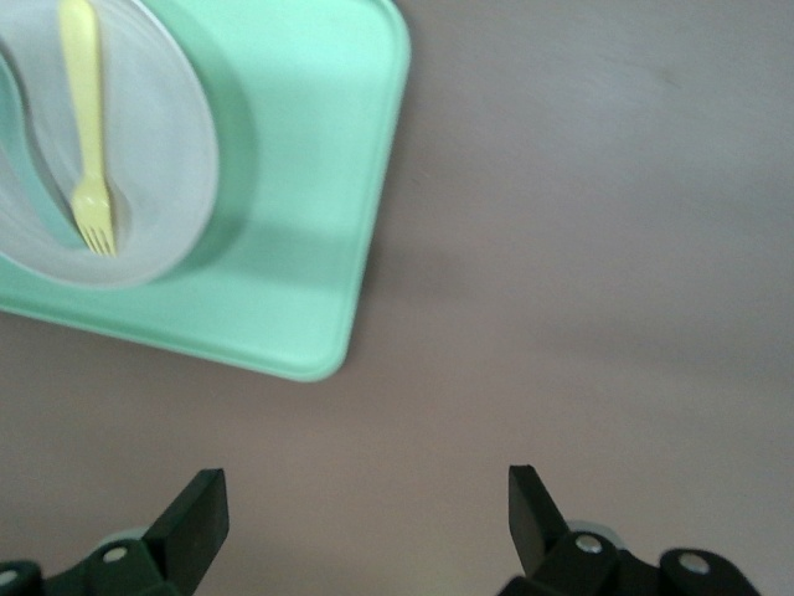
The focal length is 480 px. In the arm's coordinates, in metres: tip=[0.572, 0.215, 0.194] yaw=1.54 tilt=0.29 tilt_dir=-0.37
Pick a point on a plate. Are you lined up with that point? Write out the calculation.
Plate: at (161, 143)
Going straight down, the gripper lands at: (407, 282)
Gap right in the picture ~ -0.158 m
Gap up in the picture ~ 0.095 m
Picture right, in the arm's axes = (cos(yaw), sin(yaw)) = (cos(1.54), sin(1.54)) = (0.031, 1.000)
Picture up, in the arm's axes = (-sin(yaw), cos(yaw)) = (-1.000, 0.031)
Move = gap right * picture right + gap up * picture up = -0.158 * (0.031, 1.000) + 0.095 * (-1.000, 0.031) = (-0.100, -0.155) m
Goal = tip + move = (0.572, 0.215) + (-0.100, -0.155) = (0.472, 0.060) m
Distance to move = sqrt((-0.100)**2 + (-0.155)**2) = 0.184 m
Lined up (within 0.02 m)? 0.184 >= 0.02, so no
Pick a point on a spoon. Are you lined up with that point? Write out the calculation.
Spoon: at (51, 207)
Going straight down, the gripper lands at: (407, 282)
Gap right in the picture ~ -0.246 m
Gap up in the picture ~ 0.053 m
Picture right, in the arm's axes = (cos(yaw), sin(yaw)) = (cos(1.54), sin(1.54)) = (0.031, 1.000)
Picture up, in the arm's axes = (-sin(yaw), cos(yaw)) = (-1.000, 0.031)
Move = gap right * picture right + gap up * picture up = -0.246 * (0.031, 1.000) + 0.053 * (-1.000, 0.031) = (-0.061, -0.244) m
Goal = tip + move = (0.572, 0.215) + (-0.061, -0.244) = (0.511, -0.029) m
Distance to move = sqrt((-0.061)**2 + (-0.244)**2) = 0.252 m
Lined up (within 0.02 m)? 0.252 >= 0.02, so no
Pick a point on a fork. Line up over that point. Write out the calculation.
Fork: at (92, 207)
Going straight down, the gripper lands at: (407, 282)
Gap right in the picture ~ -0.212 m
Gap up in the picture ~ 0.055 m
Picture right, in the arm's axes = (cos(yaw), sin(yaw)) = (cos(1.54), sin(1.54)) = (0.031, 1.000)
Picture up, in the arm's axes = (-sin(yaw), cos(yaw)) = (-1.000, 0.031)
Move = gap right * picture right + gap up * picture up = -0.212 * (0.031, 1.000) + 0.055 * (-1.000, 0.031) = (-0.062, -0.210) m
Goal = tip + move = (0.572, 0.215) + (-0.062, -0.210) = (0.510, 0.005) m
Distance to move = sqrt((-0.062)**2 + (-0.210)**2) = 0.219 m
Lined up before the move (within 0.02 m)? 0.219 >= 0.02, so no
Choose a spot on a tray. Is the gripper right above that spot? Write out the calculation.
Tray: at (302, 77)
Going straight down, the gripper lands at: (407, 282)
Gap right in the picture ~ -0.063 m
Gap up in the picture ~ 0.132 m
Picture right, in the arm's axes = (cos(yaw), sin(yaw)) = (cos(1.54), sin(1.54)) = (0.031, 1.000)
Picture up, in the arm's axes = (-sin(yaw), cos(yaw)) = (-1.000, 0.031)
Move = gap right * picture right + gap up * picture up = -0.063 * (0.031, 1.000) + 0.132 * (-1.000, 0.031) = (-0.134, -0.059) m
Goal = tip + move = (0.572, 0.215) + (-0.134, -0.059) = (0.438, 0.156) m
Distance to move = sqrt((-0.134)**2 + (-0.059)**2) = 0.146 m
Lined up (within 0.02 m)? 0.146 >= 0.02, so no
